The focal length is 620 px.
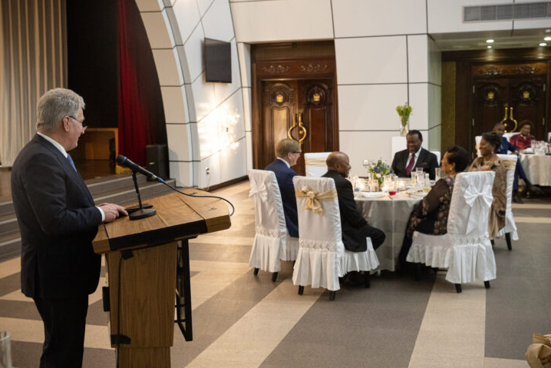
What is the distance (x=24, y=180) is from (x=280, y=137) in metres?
10.6

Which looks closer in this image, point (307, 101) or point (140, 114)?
point (140, 114)

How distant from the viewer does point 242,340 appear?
412cm

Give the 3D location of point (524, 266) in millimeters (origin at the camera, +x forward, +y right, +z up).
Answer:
(5835, 2335, -777)

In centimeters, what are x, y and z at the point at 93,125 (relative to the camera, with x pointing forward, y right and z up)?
(1267, -370, 118)

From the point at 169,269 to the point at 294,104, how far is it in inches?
418

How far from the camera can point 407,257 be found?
5378mm

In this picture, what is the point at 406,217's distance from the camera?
5503 millimetres

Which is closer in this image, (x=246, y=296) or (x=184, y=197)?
(x=184, y=197)

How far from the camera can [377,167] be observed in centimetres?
599

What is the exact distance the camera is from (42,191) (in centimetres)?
242

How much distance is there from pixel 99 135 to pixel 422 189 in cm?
894

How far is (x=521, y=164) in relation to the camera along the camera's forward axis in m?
9.75

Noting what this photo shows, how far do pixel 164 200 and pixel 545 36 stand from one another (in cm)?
1089

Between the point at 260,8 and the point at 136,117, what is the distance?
318 cm

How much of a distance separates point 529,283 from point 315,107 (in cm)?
800

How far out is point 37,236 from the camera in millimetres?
2533

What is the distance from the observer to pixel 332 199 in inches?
191

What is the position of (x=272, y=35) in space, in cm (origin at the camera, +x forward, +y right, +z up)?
(1187, -5, 282)

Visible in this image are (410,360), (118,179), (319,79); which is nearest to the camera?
(410,360)

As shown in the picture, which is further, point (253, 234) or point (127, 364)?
point (253, 234)

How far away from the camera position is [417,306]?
15.5ft

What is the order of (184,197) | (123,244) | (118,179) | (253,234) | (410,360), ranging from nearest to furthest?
(123,244) < (184,197) < (410,360) < (253,234) < (118,179)
